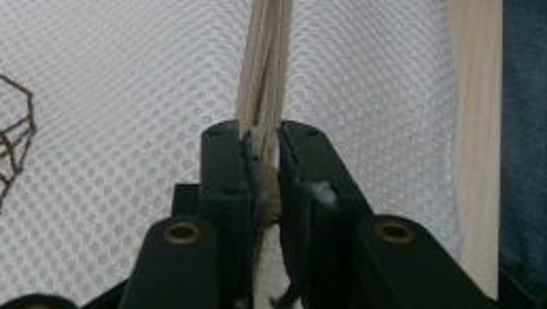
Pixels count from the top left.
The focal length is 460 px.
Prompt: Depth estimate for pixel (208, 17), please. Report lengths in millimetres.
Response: Approximately 169 millimeters.

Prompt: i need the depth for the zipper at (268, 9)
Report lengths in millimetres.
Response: The zipper at (268, 9) sits about 168 millimeters away.

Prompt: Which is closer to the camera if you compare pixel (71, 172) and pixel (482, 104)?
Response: The closer one is pixel (71, 172).

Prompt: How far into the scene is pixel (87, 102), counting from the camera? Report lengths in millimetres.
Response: 155 millimeters, roughly.

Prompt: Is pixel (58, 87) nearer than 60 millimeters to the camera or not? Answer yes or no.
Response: no

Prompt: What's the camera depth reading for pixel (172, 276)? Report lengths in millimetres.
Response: Somewhere near 63 millimeters.

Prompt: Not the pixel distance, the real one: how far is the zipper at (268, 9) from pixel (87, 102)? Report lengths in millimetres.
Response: 74 millimeters

